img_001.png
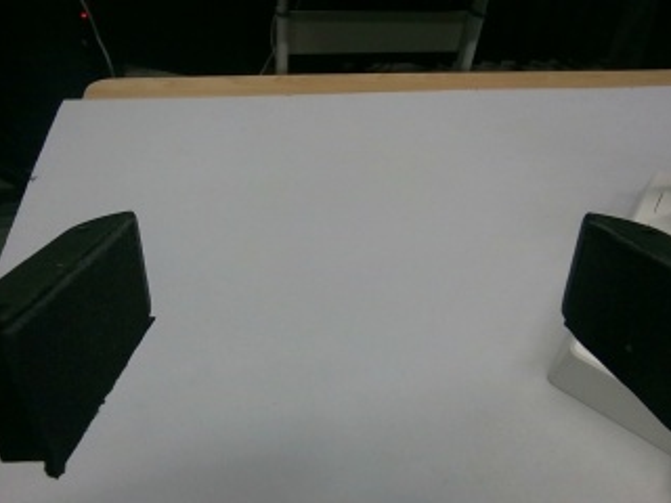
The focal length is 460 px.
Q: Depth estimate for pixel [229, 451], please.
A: about 18.3 cm
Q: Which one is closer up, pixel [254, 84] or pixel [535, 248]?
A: pixel [535, 248]
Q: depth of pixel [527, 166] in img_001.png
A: about 37.7 cm
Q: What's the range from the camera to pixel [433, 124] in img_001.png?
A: about 41.9 cm
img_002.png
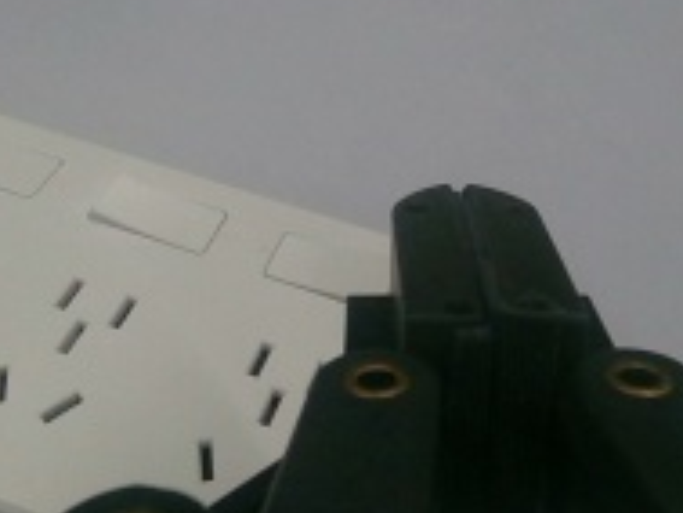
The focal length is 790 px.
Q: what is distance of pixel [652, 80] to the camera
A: about 26.7 cm
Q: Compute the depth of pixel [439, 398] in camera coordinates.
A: about 7.1 cm
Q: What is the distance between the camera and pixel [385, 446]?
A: about 6.5 cm
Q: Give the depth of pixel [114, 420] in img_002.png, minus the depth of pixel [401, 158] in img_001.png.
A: -21.5 cm
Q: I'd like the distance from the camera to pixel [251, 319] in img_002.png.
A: about 17.0 cm
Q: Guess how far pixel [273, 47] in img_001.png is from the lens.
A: about 172.6 cm
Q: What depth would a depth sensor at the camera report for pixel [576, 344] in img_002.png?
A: about 7.7 cm
